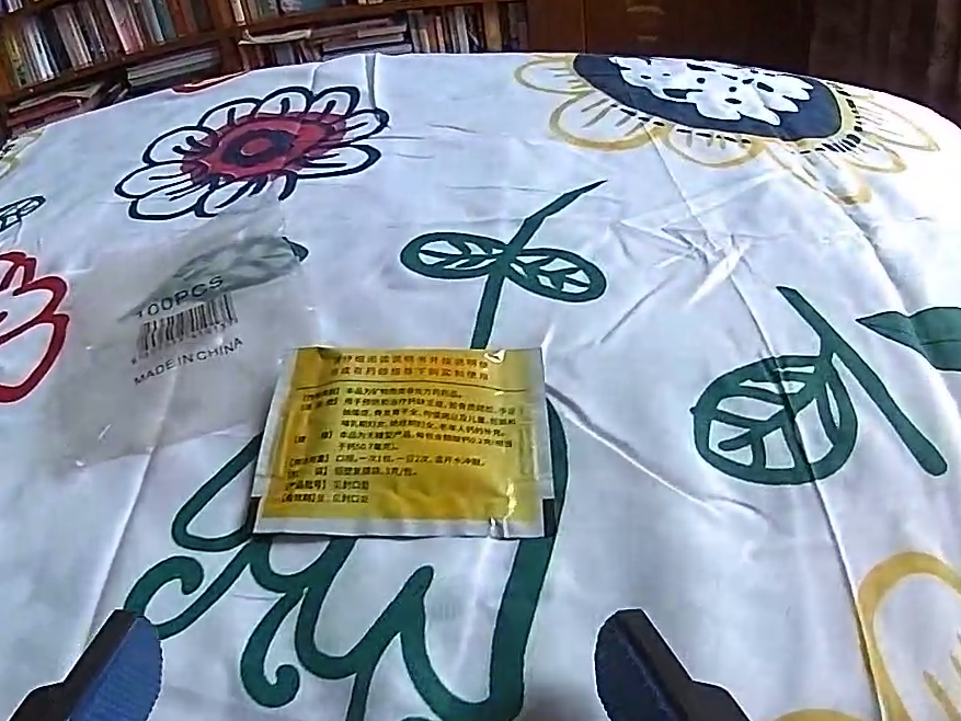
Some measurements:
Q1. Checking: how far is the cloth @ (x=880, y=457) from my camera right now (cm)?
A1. It's roughly 14 cm from the lens.

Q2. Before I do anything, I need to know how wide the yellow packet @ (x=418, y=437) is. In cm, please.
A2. The yellow packet @ (x=418, y=437): about 7 cm.

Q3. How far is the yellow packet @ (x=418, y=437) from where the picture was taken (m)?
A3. Roughly 0.17 m.

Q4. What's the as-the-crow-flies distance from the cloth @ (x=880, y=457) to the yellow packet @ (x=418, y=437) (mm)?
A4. That's roughly 124 mm.

